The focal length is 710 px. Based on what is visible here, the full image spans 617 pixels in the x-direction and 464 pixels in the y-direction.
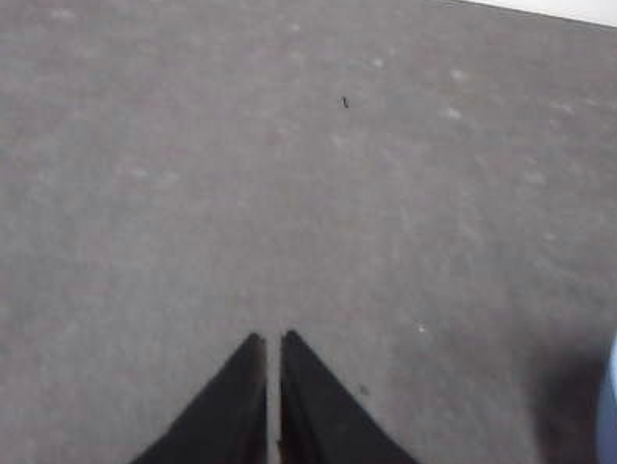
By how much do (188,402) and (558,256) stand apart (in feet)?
0.704

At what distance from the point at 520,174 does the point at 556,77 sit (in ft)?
0.609

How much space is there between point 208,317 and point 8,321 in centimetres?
7.6

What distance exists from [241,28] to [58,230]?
289 millimetres

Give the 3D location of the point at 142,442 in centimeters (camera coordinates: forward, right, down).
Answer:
(23.9, -5.5, 7.0)

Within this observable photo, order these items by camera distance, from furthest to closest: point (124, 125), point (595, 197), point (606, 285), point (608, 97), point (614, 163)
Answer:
1. point (608, 97)
2. point (614, 163)
3. point (595, 197)
4. point (124, 125)
5. point (606, 285)

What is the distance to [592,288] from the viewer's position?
14.15 inches

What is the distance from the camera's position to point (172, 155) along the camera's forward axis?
38.1cm

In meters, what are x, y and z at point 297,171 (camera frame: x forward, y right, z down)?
(0.393, -0.006, -0.034)

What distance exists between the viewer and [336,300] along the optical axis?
31.4 cm

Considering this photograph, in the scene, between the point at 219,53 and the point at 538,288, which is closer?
the point at 538,288

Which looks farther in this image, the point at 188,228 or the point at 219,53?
the point at 219,53

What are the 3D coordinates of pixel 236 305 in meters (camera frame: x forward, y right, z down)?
(0.299, -0.030, 0.031)

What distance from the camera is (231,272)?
1.032 ft

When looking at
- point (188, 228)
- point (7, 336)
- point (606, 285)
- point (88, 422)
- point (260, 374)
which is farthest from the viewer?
point (606, 285)

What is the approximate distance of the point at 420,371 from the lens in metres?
0.291

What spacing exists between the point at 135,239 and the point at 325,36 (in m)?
0.309

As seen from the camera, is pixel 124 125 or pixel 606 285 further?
pixel 124 125

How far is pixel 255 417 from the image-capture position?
0.099 metres

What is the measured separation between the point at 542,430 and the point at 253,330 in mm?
117

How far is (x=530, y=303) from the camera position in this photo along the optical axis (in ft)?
1.113

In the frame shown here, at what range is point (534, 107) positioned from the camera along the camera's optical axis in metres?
0.526

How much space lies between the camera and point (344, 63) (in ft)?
1.737
